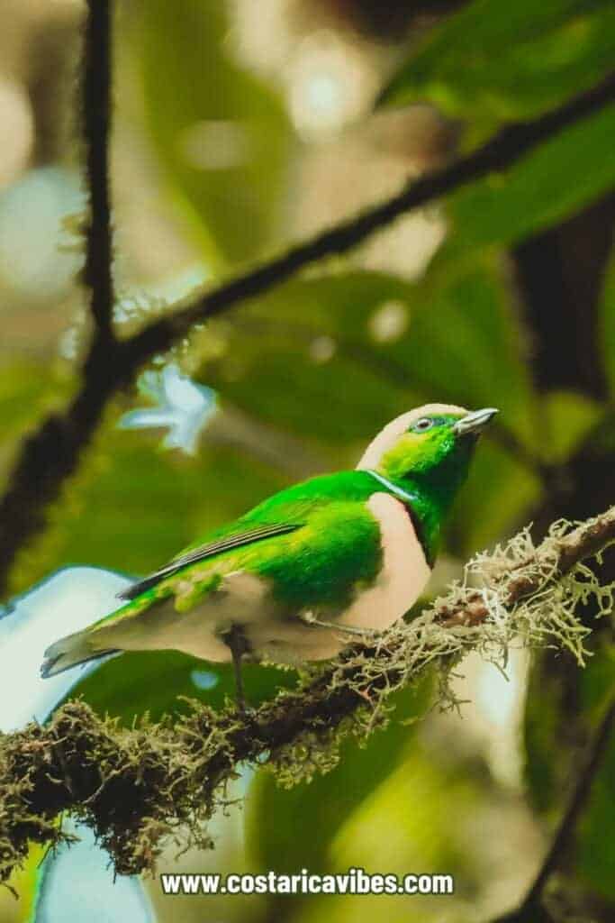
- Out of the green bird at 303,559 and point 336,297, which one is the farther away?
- point 336,297
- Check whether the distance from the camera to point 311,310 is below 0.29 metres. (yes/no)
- no
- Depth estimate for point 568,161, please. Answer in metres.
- around 0.518 metres
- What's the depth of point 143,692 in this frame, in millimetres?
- around 432 millimetres
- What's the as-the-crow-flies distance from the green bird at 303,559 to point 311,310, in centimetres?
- around 18.1 centimetres
